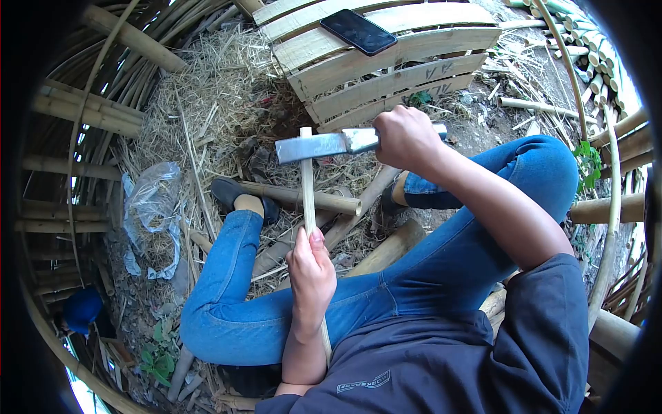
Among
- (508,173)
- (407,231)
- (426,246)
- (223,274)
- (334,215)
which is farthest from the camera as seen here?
(334,215)

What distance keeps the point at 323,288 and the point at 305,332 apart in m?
0.078

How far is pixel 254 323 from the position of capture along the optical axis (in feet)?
1.096

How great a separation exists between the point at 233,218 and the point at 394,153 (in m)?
0.463

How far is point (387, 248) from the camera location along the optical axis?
0.551 m

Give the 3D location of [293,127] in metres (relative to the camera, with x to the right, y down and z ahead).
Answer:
(-0.151, -0.300, 0.688)

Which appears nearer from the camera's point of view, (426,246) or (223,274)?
(426,246)

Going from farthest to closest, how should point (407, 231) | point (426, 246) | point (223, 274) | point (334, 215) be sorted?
1. point (334, 215)
2. point (407, 231)
3. point (223, 274)
4. point (426, 246)

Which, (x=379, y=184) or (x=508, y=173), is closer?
(x=508, y=173)

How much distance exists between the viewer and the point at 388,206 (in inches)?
23.80

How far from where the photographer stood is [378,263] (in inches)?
21.78

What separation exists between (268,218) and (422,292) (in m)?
0.483

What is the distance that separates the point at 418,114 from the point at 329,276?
0.863ft

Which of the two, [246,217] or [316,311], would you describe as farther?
[246,217]

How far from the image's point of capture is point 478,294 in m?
0.297

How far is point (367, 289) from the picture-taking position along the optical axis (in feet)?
1.327

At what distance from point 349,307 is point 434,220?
381 millimetres

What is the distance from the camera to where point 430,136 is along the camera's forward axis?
0.827 ft

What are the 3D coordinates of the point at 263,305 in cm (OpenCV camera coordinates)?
(-14.3, 17.9, 36.8)

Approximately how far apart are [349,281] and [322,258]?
0.178 meters

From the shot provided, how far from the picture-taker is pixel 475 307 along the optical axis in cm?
31.7

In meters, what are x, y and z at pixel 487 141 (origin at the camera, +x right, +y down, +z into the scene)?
(0.545, -0.262, 0.594)

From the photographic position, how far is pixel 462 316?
297 millimetres
